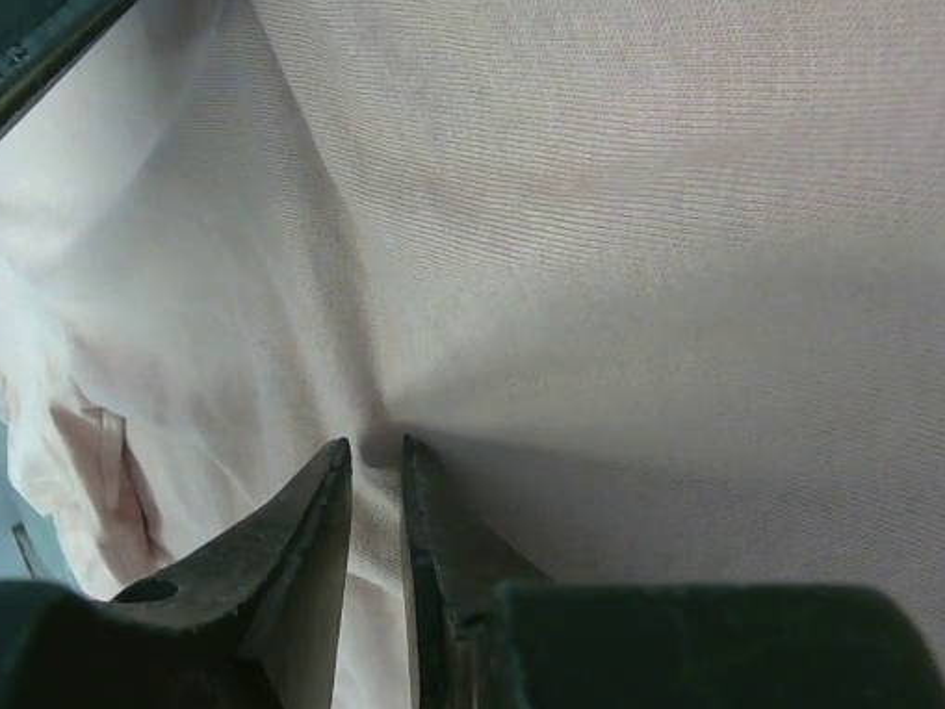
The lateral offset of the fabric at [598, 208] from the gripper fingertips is 3.1 centimetres to the right.
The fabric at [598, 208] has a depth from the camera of 9.3 centimetres.
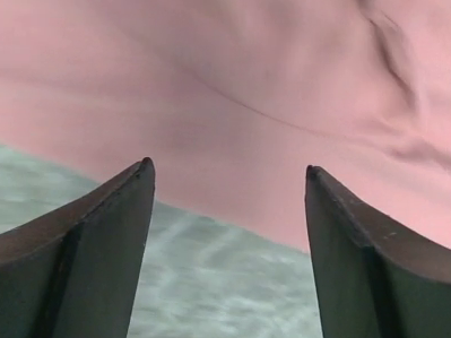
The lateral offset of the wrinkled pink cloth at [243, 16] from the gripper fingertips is 0.4 centimetres to the right.
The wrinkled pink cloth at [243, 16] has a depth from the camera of 21.4 centimetres.
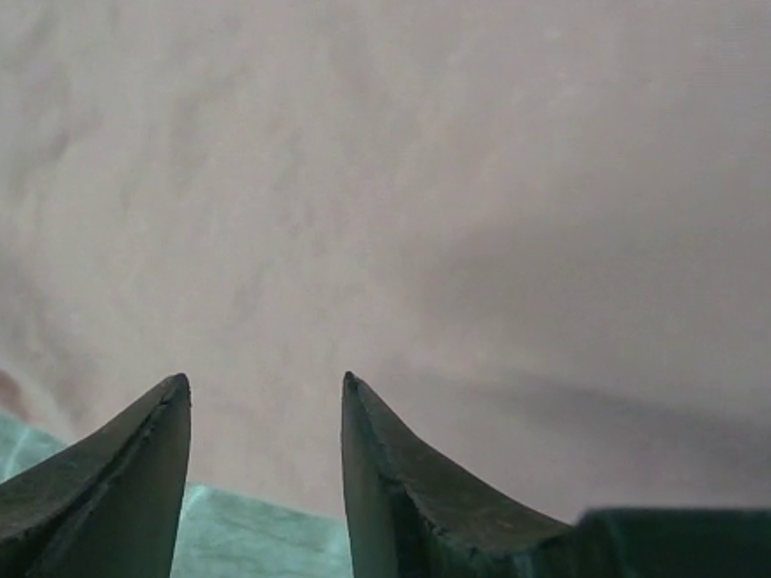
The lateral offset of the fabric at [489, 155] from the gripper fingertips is 5.9 centimetres to the right.
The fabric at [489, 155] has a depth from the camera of 18.5 centimetres.
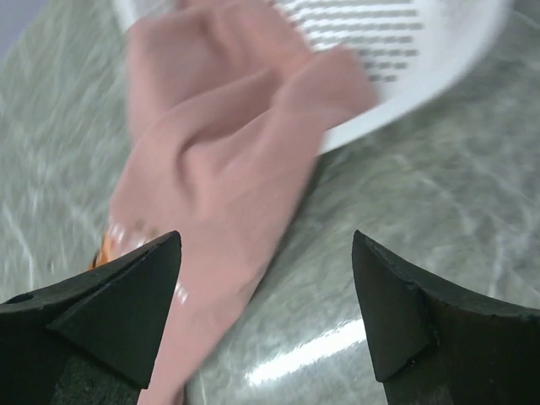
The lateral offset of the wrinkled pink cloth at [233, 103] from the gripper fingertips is 3.0 centimetres to the left.
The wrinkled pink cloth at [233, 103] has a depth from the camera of 25.9 centimetres.
